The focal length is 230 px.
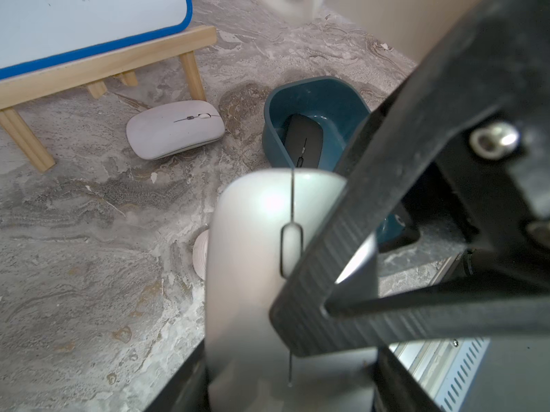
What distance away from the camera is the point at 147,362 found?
0.225m

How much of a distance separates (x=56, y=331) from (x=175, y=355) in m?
0.102

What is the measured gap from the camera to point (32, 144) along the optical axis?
0.227 meters

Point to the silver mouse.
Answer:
[250, 250]

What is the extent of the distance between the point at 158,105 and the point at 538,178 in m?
0.349

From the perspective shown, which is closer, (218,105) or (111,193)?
(111,193)

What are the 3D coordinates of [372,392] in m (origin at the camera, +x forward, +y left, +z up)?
(0.065, -0.029, -0.051)

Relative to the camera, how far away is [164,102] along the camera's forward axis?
310mm

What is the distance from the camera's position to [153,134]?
0.878 ft

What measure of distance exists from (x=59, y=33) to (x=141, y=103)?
0.359 ft

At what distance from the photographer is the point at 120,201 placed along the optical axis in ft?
0.855

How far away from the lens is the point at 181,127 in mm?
277

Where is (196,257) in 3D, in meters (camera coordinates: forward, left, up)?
(0.255, 0.084, -0.053)

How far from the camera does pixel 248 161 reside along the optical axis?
31.8 centimetres

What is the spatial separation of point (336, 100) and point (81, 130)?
32.6cm

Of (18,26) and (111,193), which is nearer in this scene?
(18,26)

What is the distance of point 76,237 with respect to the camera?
240mm

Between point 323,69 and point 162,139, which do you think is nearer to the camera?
point 162,139
